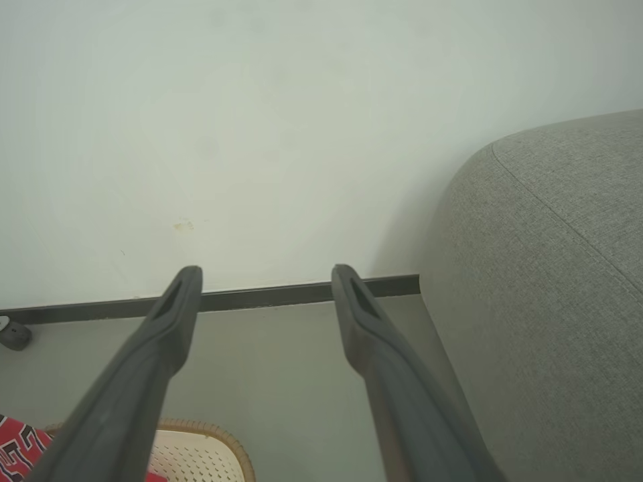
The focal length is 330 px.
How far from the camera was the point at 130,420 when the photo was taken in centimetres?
5.8

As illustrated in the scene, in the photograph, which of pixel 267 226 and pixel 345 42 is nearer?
pixel 345 42

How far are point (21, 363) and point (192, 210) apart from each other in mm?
490

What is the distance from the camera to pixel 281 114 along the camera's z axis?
0.42 metres

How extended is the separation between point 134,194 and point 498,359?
50.0 cm

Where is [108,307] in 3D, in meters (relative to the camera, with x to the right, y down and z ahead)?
(-0.430, 0.134, 0.609)

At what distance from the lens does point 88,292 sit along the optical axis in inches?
23.13

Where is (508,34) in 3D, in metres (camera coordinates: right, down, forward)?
(0.198, -0.220, 0.383)

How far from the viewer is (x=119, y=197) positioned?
471 mm

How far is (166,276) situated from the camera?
57.1 cm

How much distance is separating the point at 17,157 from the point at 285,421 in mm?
545

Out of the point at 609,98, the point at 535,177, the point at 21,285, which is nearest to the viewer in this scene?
the point at 535,177

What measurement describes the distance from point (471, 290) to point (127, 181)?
0.47 metres

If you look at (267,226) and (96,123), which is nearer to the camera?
(96,123)

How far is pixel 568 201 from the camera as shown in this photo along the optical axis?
0.27 meters

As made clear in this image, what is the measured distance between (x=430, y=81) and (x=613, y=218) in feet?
0.82

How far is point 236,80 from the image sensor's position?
391mm

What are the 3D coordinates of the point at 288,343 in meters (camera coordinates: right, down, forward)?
(-0.057, 0.178, 0.556)

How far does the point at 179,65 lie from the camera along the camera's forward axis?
377mm

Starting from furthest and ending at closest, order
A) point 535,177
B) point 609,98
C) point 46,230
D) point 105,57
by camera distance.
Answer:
point 46,230, point 609,98, point 105,57, point 535,177

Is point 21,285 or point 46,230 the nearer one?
point 46,230

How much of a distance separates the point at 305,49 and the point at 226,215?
0.809 ft

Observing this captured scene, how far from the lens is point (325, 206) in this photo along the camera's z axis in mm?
503
